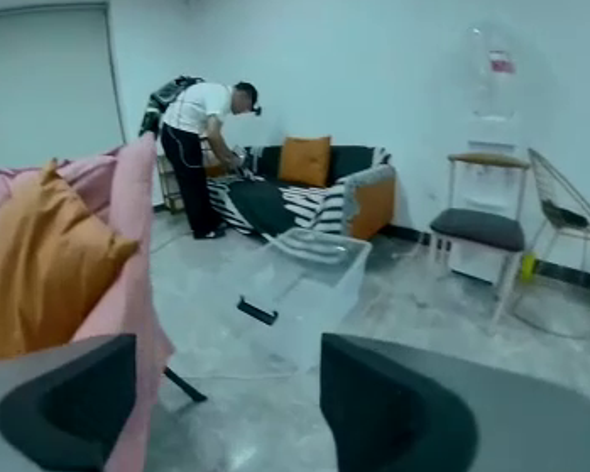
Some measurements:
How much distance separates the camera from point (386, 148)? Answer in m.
1.739 meters
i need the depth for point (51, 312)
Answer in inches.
11.7 inches
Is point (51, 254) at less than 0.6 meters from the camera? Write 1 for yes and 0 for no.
1
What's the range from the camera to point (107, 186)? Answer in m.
0.523 meters
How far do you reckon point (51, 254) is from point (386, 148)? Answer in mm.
1895 millimeters
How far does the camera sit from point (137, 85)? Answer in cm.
209.8 centimeters
